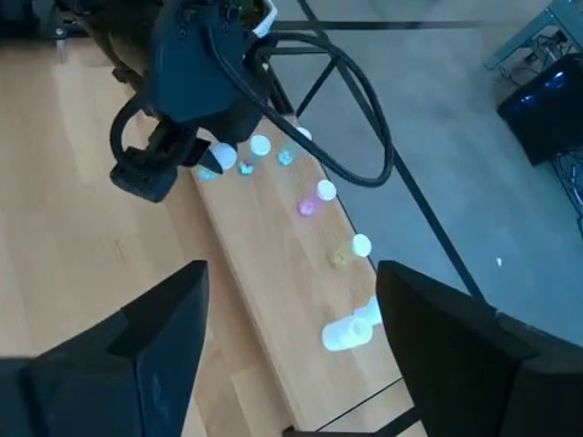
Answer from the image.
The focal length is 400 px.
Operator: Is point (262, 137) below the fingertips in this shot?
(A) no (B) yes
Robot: A
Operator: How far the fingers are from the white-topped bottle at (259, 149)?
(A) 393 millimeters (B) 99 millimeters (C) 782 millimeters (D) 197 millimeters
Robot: A
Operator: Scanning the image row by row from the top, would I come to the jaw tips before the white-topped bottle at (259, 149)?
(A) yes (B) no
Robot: B
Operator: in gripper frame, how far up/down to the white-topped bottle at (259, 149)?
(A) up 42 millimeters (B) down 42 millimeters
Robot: B
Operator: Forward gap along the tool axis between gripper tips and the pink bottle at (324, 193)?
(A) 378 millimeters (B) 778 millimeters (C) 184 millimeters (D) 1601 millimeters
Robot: A
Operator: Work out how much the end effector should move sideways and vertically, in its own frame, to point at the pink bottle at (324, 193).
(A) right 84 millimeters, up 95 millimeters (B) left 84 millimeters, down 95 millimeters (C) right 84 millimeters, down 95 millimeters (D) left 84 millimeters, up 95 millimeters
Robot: C
